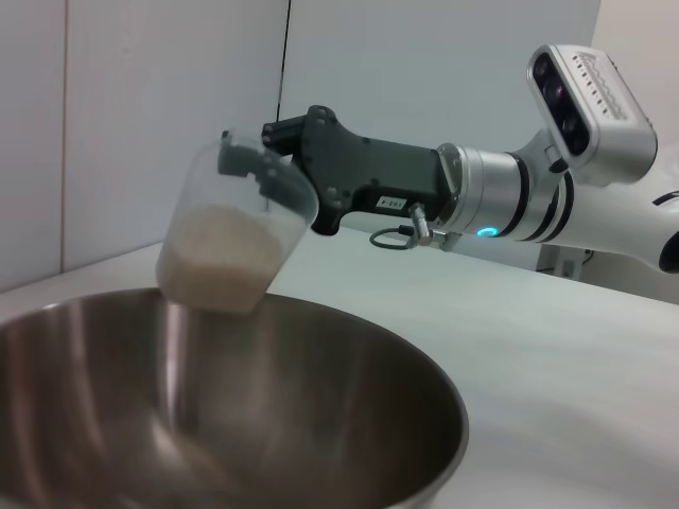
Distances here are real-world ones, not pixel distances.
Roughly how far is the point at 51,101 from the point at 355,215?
1.608ft

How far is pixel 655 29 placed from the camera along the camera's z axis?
240.1 centimetres

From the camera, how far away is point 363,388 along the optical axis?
14.57 inches

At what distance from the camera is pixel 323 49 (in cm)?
90.7

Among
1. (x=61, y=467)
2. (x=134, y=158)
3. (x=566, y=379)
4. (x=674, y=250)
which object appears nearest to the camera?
(x=61, y=467)

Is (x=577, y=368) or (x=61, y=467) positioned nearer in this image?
(x=61, y=467)

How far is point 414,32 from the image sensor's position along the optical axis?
0.864m

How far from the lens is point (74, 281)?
0.606m

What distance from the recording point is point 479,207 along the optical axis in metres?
0.433

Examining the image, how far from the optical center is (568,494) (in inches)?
15.35

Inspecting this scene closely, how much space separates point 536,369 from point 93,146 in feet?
1.476

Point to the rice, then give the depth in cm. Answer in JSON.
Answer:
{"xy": [218, 255], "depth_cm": 36.1}

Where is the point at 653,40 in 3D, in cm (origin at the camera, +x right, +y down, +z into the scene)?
(118.5, -80.3, 241.3)

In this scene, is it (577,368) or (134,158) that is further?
(134,158)

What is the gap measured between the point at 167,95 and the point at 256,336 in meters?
0.391

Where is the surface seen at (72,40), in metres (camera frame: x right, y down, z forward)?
(-0.221, -0.185, 0.556)

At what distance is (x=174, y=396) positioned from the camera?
38.3 cm

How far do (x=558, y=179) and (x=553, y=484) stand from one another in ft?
0.636
